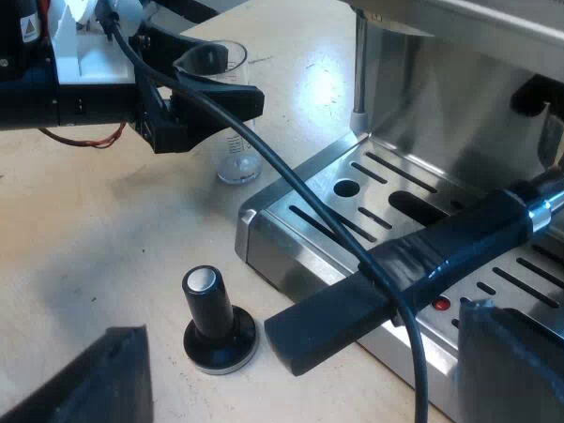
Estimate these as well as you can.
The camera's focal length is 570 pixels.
Along the viewing direction, how far away is the steam wand seen at x=359, y=67?
[a] 18.3 cm [b] 84.1 cm [c] 39.3 cm
=> [c] 39.3 cm
Measure how far the holder seen at x=435, y=259 and the steam wand seen at x=359, y=67 are from each other.
[a] 20.8 cm [b] 43.1 cm [c] 89.4 cm
=> [a] 20.8 cm
Guess how far the holder seen at x=435, y=259 is from the lens.
[a] 48.3 cm [b] 105.7 cm [c] 22.1 cm
=> [c] 22.1 cm
Which is at a greater distance from the camera, pixel x=395, y=152 or pixel x=369, y=381?
[a] pixel x=369, y=381 [b] pixel x=395, y=152
=> [b] pixel x=395, y=152
How far is the black knob seen at x=213, y=320 from pixel x=342, y=361?
[a] 8.9 cm [b] 16.4 cm
=> [a] 8.9 cm
If I'm looking through this camera, how far away is the black knob seen at x=213, y=320?
[a] 102.3 cm [b] 60.6 cm [c] 35.9 cm
=> [c] 35.9 cm
i need the depth for pixel x=30, y=108
[a] 10.9 cm [b] 5.9 cm [c] 37.6 cm [d] 20.2 cm
=> [c] 37.6 cm
